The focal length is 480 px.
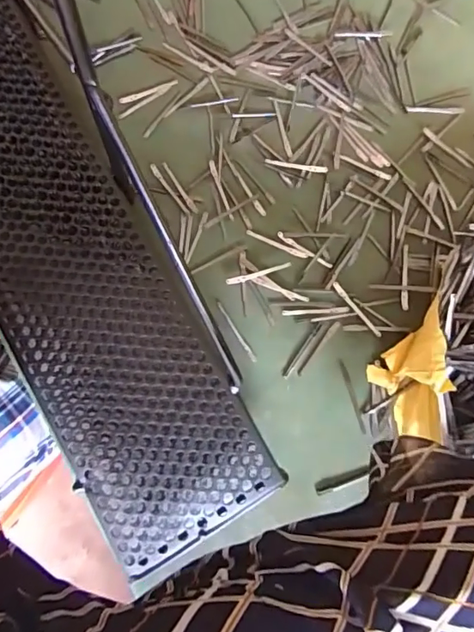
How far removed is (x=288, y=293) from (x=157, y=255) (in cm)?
14.8

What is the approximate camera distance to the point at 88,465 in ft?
1.312

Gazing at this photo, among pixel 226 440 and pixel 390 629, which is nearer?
pixel 390 629

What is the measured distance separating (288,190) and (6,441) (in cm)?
39.3

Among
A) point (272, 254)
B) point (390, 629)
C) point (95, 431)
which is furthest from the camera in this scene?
point (272, 254)

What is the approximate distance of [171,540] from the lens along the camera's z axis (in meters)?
0.401

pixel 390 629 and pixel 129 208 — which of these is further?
pixel 129 208

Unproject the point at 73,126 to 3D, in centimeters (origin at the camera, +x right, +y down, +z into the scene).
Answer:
(-15.1, -17.5, 41.5)

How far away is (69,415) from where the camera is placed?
39.9cm

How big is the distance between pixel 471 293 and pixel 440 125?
8.12 inches

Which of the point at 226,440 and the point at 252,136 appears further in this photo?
the point at 252,136

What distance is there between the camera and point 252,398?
0.477 metres

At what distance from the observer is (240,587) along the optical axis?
0.256 meters

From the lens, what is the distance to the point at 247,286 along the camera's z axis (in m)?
0.488

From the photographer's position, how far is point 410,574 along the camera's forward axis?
0.283m

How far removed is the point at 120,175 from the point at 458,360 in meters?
0.339

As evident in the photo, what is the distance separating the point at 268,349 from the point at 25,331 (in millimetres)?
226

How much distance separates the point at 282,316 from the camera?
49.1 centimetres

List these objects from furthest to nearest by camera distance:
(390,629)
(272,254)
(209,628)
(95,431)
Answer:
(272,254) > (95,431) > (390,629) > (209,628)

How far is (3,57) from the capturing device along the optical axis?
407 mm

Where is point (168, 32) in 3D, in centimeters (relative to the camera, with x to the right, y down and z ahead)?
(-7.8, -32.4, 50.3)

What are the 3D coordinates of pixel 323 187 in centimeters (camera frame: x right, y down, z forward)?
(9.2, -13.9, 50.2)

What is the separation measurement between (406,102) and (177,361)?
38.3 centimetres
